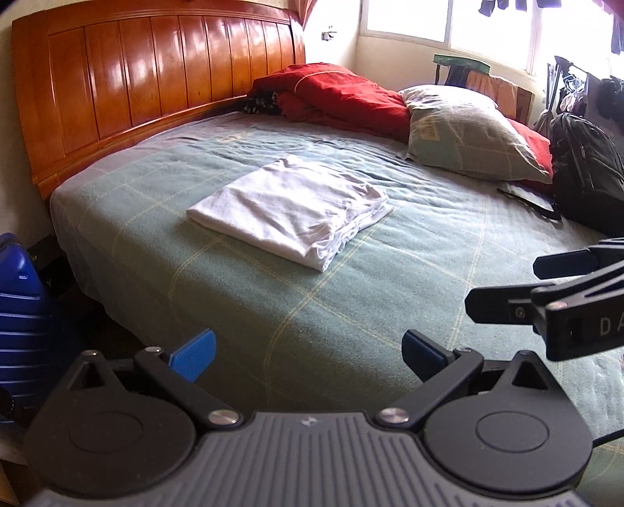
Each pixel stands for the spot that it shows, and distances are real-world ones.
distance from pixel column 283, row 290 to pixel column 291, row 130 ... 70.9 centimetres
distance camera to pixel column 283, row 290 ... 31.6 centimetres
distance camera to pixel column 291, row 130 ... 85.9 centimetres
depth order pixel column 122, row 147 vs pixel column 339, row 195 - farther ... pixel column 122, row 147
